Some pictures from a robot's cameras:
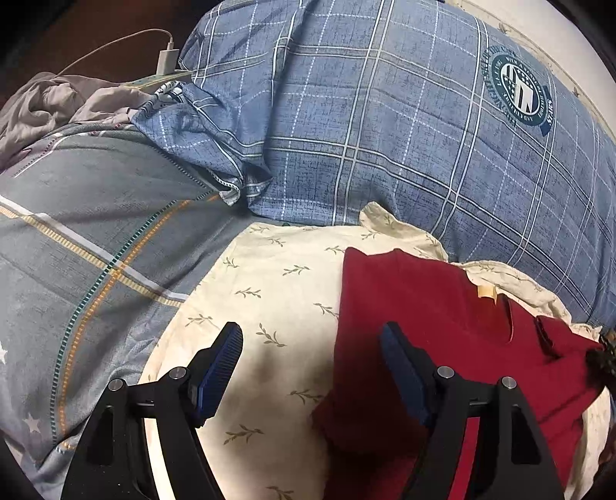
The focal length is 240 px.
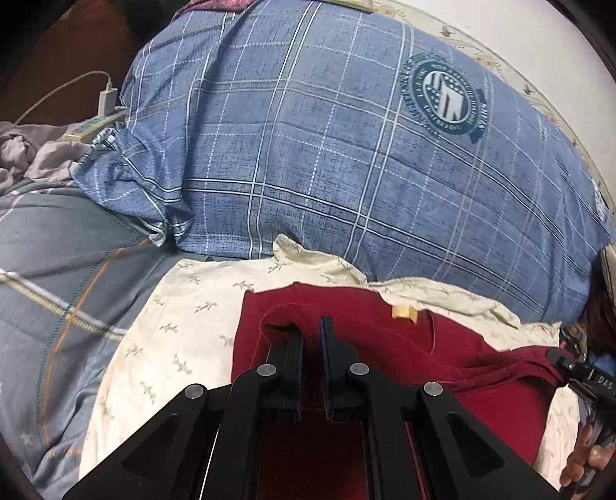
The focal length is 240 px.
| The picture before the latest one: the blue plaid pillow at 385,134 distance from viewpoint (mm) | 262 |
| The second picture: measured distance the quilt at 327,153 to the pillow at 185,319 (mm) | 269 |
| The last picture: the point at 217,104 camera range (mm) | 277 |
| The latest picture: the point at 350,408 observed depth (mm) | 65 |
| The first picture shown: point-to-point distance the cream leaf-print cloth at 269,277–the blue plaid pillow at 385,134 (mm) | 224 |
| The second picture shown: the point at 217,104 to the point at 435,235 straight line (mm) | 376 |
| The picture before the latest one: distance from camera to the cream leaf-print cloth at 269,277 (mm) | 223 |
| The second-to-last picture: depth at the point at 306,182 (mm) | 310 |
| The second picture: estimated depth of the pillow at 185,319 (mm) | 232 |
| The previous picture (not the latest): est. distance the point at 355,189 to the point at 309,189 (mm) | 63 |
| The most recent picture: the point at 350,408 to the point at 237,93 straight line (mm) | 375 |
